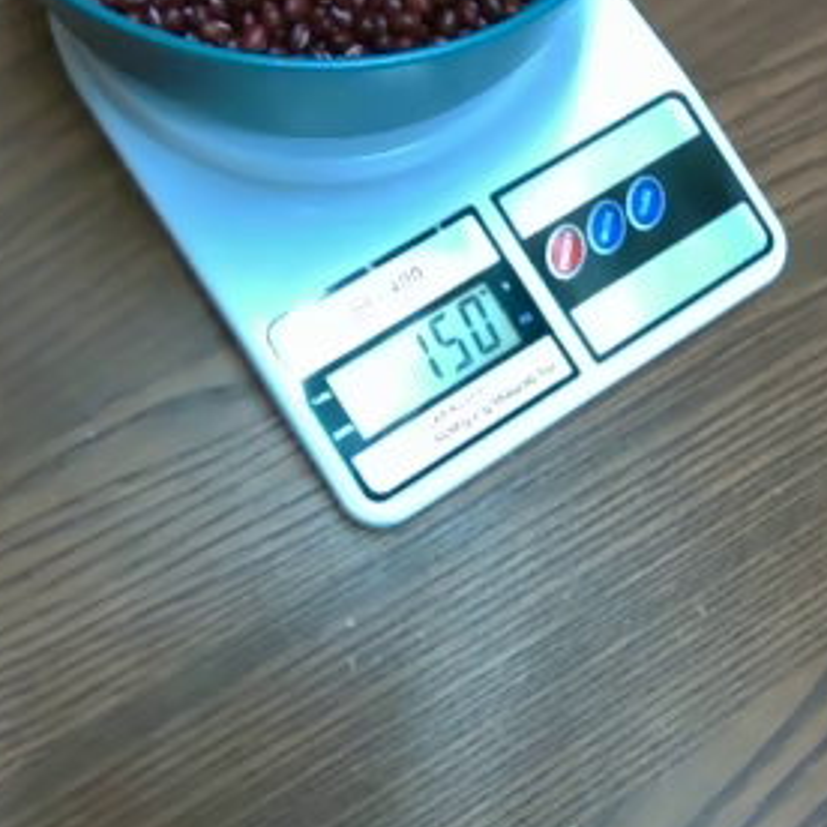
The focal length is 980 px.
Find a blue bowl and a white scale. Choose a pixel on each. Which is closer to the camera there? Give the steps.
Blue bowl: at (319, 100), depth ~ 20.7 cm
White scale: at (456, 265), depth ~ 26.7 cm
Depths: 20.7 < 26.7
Closer to the camera: blue bowl
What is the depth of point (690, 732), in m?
0.27
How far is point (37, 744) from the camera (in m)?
0.25
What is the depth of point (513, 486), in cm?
27.6
